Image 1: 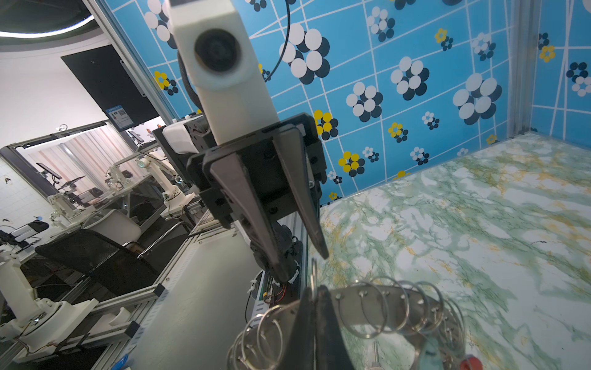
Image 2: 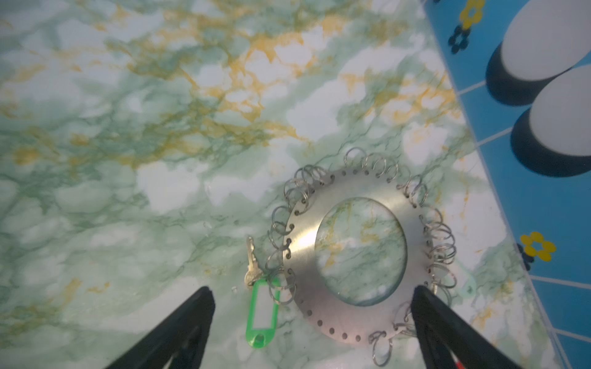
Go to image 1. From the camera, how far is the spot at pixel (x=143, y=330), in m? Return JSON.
{"answer_m": 0.565}
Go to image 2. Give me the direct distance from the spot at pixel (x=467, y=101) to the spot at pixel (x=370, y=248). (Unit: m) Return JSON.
{"answer_m": 0.257}
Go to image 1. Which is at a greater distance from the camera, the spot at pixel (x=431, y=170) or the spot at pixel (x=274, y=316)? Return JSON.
{"answer": "spot at pixel (x=431, y=170)"}
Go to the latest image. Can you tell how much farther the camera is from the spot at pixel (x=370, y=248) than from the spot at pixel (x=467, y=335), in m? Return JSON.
{"answer_m": 0.129}
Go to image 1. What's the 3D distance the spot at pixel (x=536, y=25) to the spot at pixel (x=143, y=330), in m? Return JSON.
{"answer_m": 1.285}
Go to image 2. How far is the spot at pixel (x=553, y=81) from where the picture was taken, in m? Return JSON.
{"answer_m": 0.210}
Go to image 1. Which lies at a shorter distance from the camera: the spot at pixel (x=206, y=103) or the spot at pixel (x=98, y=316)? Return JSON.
{"answer": "spot at pixel (x=206, y=103)"}
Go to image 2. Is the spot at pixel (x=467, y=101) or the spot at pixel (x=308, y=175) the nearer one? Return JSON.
{"answer": "spot at pixel (x=308, y=175)"}
